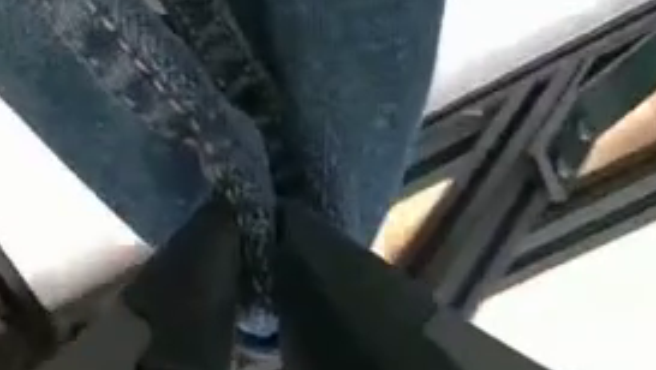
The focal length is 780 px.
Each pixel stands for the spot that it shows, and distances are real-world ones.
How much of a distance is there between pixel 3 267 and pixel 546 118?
0.734ft

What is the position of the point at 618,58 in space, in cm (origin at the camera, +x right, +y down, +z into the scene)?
(10.5, -4.8, 30.9)

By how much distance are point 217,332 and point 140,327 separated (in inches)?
0.40

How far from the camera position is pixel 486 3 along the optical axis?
0.301 meters

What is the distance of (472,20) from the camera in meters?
0.302

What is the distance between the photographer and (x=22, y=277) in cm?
31.4

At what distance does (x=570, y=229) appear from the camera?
335 mm

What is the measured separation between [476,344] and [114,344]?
0.031 m

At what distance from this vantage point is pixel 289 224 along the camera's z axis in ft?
0.317

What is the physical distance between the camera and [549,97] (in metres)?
0.311

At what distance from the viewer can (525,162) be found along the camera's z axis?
0.314 m

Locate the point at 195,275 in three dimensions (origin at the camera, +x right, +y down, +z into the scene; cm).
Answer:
(-1.4, 0.9, 8.0)

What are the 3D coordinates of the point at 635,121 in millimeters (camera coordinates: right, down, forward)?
(116, -26, 326)

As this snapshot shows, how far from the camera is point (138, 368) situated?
6.1cm

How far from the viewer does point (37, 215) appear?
0.305 metres
